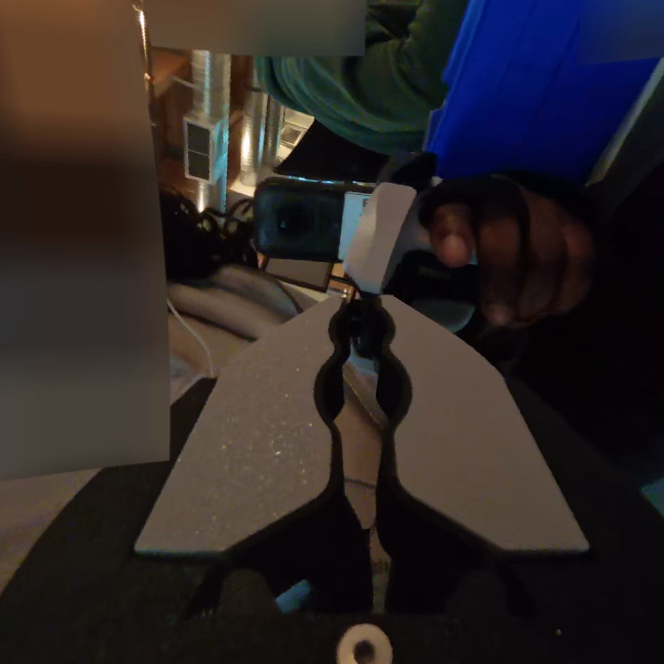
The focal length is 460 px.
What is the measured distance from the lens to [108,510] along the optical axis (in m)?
0.071

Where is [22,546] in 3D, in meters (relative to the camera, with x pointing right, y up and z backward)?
(-0.118, -0.082, -0.189)

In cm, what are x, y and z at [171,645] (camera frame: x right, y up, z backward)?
(-1.7, -3.4, -5.1)

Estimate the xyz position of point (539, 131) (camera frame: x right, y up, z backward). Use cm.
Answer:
(12.6, 12.1, -26.7)

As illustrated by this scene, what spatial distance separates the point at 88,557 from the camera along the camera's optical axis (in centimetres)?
6.5

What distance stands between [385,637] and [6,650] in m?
0.044

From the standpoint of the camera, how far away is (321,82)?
0.753 meters

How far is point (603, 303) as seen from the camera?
0.208 metres

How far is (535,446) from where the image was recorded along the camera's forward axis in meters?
0.076

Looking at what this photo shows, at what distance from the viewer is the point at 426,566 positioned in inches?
2.81

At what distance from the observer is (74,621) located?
0.191ft

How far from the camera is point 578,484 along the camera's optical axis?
0.069 meters

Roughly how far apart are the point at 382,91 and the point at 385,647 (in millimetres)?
856

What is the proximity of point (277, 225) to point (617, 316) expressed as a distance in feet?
0.587

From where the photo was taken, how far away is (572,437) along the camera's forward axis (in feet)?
0.253
